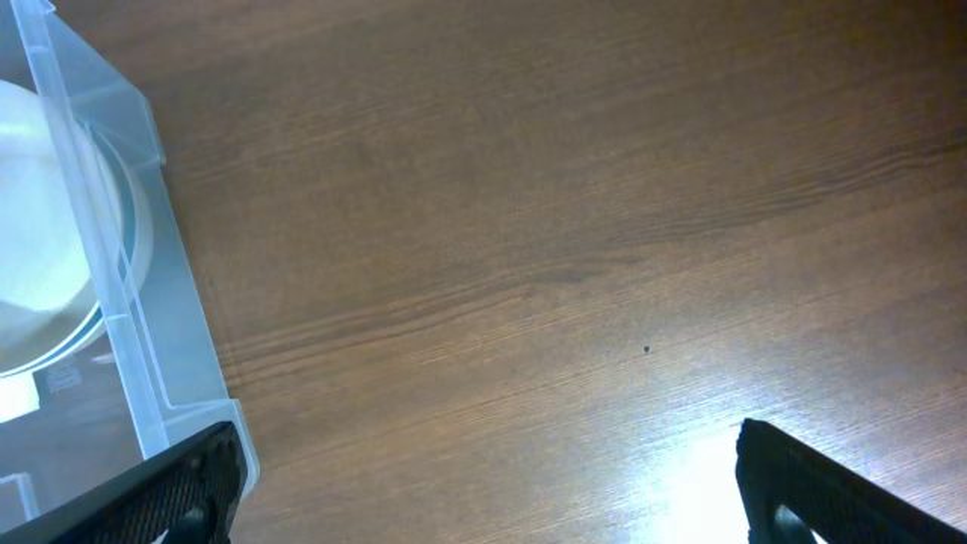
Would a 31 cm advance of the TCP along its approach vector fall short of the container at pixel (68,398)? no
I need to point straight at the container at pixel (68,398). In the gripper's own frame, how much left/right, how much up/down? left 33.0 cm / down 18.3 cm
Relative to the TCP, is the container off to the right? no
